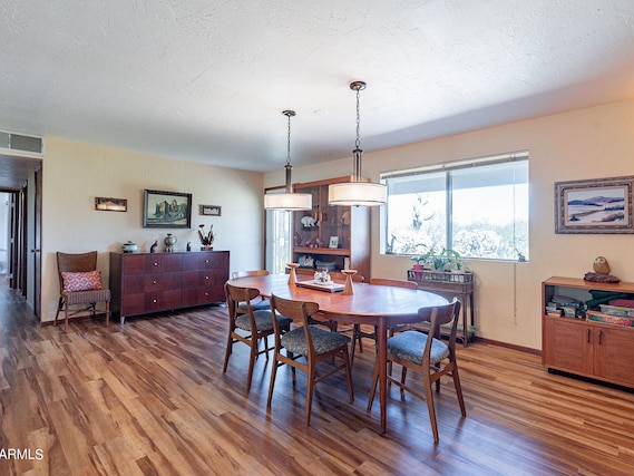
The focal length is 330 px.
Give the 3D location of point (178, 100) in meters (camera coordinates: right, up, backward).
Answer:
(-1.28, 1.27, -3.08)

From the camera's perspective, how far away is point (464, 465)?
5.99ft

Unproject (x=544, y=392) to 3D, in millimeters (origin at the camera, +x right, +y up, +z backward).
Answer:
(1830, -1246, -2650)

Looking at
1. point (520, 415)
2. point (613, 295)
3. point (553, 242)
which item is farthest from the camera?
point (553, 242)

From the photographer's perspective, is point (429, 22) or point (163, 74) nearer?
point (429, 22)

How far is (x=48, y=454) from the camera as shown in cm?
191

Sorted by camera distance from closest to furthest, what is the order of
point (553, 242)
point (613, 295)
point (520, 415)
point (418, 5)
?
point (418, 5) → point (520, 415) → point (613, 295) → point (553, 242)

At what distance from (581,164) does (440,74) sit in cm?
185

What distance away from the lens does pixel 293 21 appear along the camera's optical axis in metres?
1.92

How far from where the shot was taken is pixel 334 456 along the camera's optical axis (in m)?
1.90

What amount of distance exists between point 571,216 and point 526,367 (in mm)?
1537

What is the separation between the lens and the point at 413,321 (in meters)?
2.16

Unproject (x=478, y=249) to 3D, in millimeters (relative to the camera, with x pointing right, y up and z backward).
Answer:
(1925, -131, -3926)

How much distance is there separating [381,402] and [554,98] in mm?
2950

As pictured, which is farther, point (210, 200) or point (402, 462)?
point (210, 200)

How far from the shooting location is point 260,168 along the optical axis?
633cm

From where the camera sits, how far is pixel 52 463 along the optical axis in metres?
1.84

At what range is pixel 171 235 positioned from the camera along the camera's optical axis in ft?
17.5

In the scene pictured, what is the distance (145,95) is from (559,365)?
4.40m

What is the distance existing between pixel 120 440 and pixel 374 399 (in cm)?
173

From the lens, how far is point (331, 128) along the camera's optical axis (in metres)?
3.86

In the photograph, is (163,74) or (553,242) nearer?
(163,74)

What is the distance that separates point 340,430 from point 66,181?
4.78m
